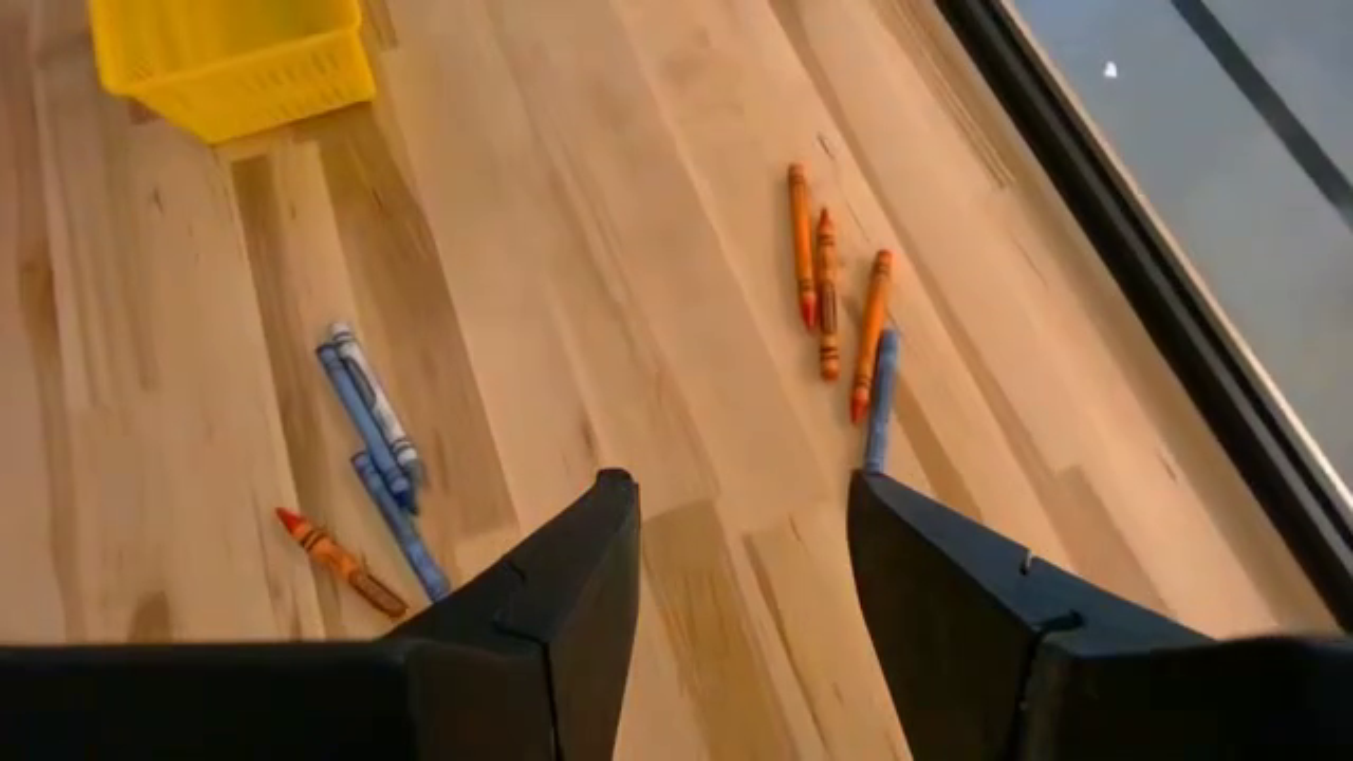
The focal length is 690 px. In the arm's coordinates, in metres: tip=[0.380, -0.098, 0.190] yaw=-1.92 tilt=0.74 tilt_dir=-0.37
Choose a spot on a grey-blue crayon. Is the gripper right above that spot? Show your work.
Grey-blue crayon: pixel (425, 567)
Spot straight below the gripper: (707, 596)
Offset right in the picture: about -0.119 m
Offset up in the picture: about 0.010 m
Picture right, in the arm's axes = (cos(yaw), sin(yaw)) = (cos(-1.92), sin(-1.92)) = (-0.342, -0.940)
Picture up, in the arm's axes = (-sin(yaw), cos(yaw)) = (0.940, -0.342)
Move = offset right * picture right + offset up * picture up = -0.119 * (-0.342, -0.940) + 0.010 * (0.940, -0.342) = (0.050, 0.108) m
New position = tip + move = (0.380, -0.098) + (0.050, 0.108) = (0.430, 0.010) m
Distance to move = sqrt(0.050^2 + 0.108^2) = 0.119 m
Lined up (within 0.02 m)? 0.119 >= 0.02, so no
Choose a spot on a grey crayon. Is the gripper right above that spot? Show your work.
Grey crayon: pixel (341, 330)
Spot straight below the gripper: (707, 596)
Offset right in the picture: about -0.172 m
Offset up in the picture: about 0.117 m
Picture right, in the arm's axes = (cos(yaw), sin(yaw)) = (cos(-1.92), sin(-1.92)) = (-0.342, -0.940)
Picture up, in the arm's axes = (-sin(yaw), cos(yaw)) = (0.940, -0.342)
Move = offset right * picture right + offset up * picture up = -0.172 * (-0.342, -0.940) + 0.117 * (0.940, -0.342) = (0.169, 0.122) m
New position = tip + move = (0.380, -0.098) + (0.169, 0.122) = (0.549, 0.024) m
Distance to move = sqrt(0.169^2 + 0.122^2) = 0.208 m
Lined up (within 0.02 m)? 0.208 >= 0.02, so no
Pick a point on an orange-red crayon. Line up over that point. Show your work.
Orange-red crayon: pixel (322, 548)
Spot straight below the gripper: (707, 596)
Offset right in the picture: about -0.162 m
Offset up in the picture: about 0.018 m
Picture right, in the arm's axes = (cos(yaw), sin(yaw)) = (cos(-1.92), sin(-1.92)) = (-0.342, -0.940)
Picture up, in the arm's axes = (-sin(yaw), cos(yaw)) = (0.940, -0.342)
Move = offset right * picture right + offset up * picture up = -0.162 * (-0.342, -0.940) + 0.018 * (0.940, -0.342) = (0.072, 0.146) m
New position = tip + move = (0.380, -0.098) + (0.072, 0.146) = (0.452, 0.048) m
Distance to move = sqrt(0.072^2 + 0.146^2) = 0.163 m
Already lined up (within 0.02 m)? 0.163 >= 0.02, so no
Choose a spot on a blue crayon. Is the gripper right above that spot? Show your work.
Blue crayon: pixel (345, 387)
Spot straight below the gripper: (707, 596)
Offset right in the picture: about -0.165 m
Offset up in the picture: about 0.089 m
Picture right, in the arm's axes = (cos(yaw), sin(yaw)) = (cos(-1.92), sin(-1.92)) = (-0.342, -0.940)
Picture up, in the arm's axes = (-sin(yaw), cos(yaw)) = (0.940, -0.342)
Move = offset right * picture right + offset up * picture up = -0.165 * (-0.342, -0.940) + 0.089 * (0.940, -0.342) = (0.140, 0.125) m
New position = tip + move = (0.380, -0.098) + (0.140, 0.125) = (0.520, 0.027) m
Distance to move = sqrt(0.140^2 + 0.125^2) = 0.188 m
Lined up (within 0.02 m)? 0.188 >= 0.02, so no
